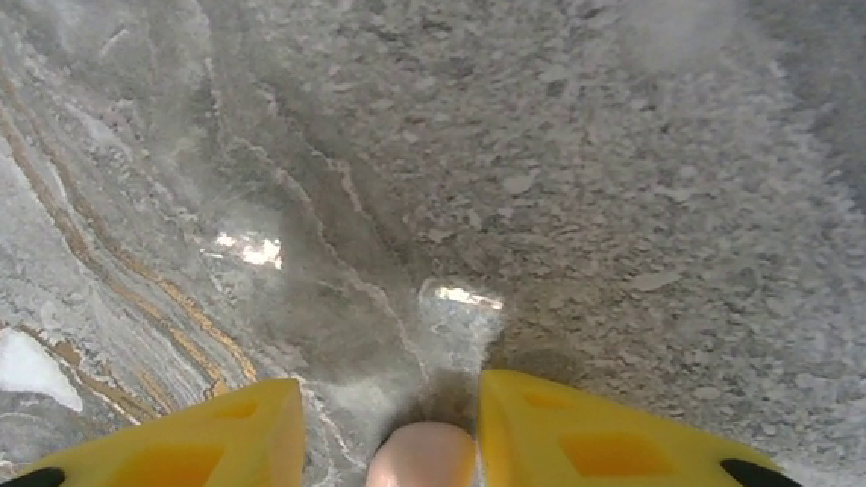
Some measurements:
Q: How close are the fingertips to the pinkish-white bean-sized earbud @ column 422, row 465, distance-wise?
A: It's 0.4 in.
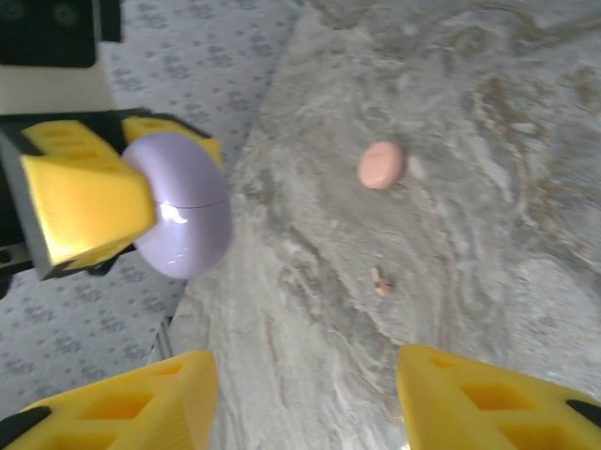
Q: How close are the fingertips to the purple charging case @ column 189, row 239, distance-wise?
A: It's 1.9 in.
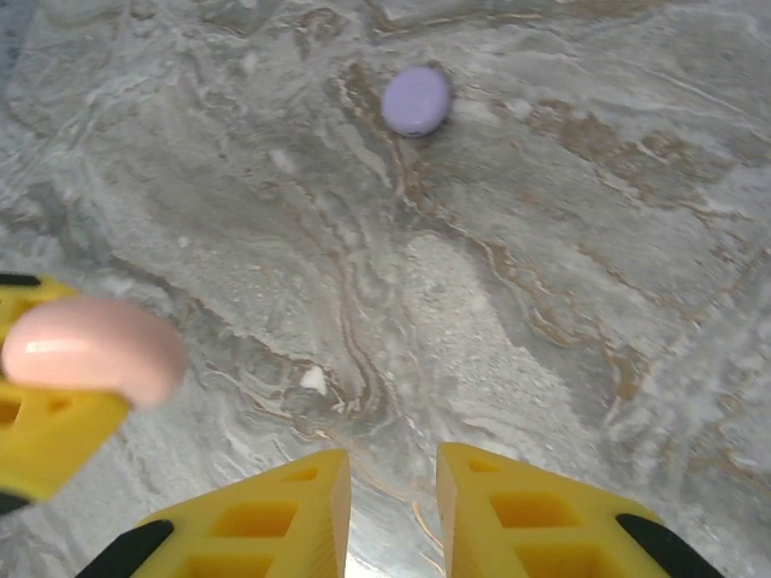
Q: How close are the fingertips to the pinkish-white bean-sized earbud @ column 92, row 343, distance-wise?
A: It's 3.6 in.
